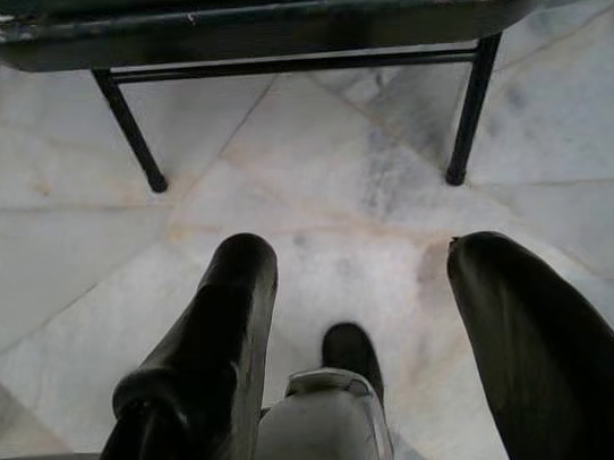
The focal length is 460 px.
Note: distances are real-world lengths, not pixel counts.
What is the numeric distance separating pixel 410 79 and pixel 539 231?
27.0 cm

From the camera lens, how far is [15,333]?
2.229 ft

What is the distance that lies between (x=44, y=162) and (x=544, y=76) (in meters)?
0.750

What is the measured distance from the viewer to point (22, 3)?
0.245m

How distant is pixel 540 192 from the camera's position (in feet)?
2.016

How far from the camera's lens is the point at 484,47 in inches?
17.20

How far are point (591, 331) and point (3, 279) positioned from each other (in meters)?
0.809

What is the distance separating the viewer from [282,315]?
25.00 inches

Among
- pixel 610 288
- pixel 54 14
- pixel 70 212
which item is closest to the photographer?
pixel 54 14

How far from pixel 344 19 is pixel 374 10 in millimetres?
16

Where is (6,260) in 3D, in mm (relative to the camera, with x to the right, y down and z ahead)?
(-469, 47, 693)

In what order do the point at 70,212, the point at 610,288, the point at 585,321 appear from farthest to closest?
the point at 70,212 > the point at 610,288 > the point at 585,321

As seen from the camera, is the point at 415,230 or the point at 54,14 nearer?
the point at 54,14

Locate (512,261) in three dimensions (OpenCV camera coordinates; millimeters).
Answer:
(38, 6, 86)

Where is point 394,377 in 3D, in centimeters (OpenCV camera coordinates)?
(11.7, 19.6, 61.4)

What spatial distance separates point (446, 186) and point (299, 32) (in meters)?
0.430

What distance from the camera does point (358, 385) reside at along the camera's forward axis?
0.395 m

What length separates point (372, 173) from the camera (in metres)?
0.640

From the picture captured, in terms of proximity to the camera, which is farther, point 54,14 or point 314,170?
point 314,170

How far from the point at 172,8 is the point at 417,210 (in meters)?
0.460

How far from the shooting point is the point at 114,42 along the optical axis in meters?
0.256

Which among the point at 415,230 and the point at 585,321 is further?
the point at 415,230

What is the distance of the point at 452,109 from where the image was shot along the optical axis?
0.636 m
